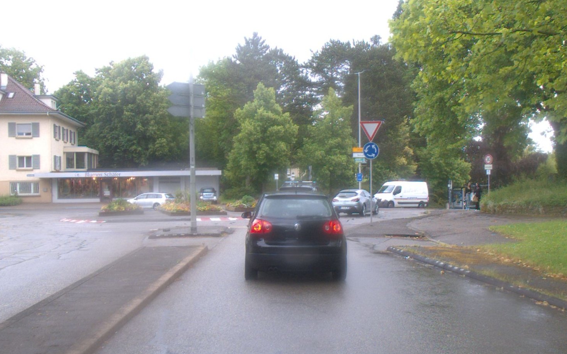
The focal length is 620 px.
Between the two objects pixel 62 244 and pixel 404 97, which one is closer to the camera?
pixel 62 244

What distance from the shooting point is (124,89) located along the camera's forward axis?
77.7 metres

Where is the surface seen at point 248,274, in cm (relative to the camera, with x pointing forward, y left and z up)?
(1107, 62, -166)

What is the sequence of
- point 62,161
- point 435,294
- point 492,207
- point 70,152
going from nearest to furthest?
point 435,294 < point 492,207 < point 62,161 < point 70,152

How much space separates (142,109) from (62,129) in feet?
39.9

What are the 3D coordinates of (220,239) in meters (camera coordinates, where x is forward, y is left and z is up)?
(18.63, 1.90, -1.80)

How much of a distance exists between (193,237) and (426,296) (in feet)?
37.6

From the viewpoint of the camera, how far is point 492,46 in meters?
12.0

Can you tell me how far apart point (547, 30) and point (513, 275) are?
16.0 ft

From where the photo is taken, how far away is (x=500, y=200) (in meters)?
29.4

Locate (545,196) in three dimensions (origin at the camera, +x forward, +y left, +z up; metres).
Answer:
(25.78, -10.84, -0.75)

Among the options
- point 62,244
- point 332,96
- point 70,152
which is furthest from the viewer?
point 70,152

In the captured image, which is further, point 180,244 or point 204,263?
point 180,244

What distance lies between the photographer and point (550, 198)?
25426 mm

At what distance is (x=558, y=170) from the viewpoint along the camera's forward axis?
31.6 meters

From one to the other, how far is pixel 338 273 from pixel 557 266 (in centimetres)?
391

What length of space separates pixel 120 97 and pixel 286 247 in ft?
235

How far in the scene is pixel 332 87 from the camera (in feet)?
224

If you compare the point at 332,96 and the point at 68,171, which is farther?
the point at 68,171

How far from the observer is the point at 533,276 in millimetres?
10217

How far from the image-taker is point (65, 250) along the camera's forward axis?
16.6m

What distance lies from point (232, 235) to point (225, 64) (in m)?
61.4

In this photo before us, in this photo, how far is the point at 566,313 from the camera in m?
7.89
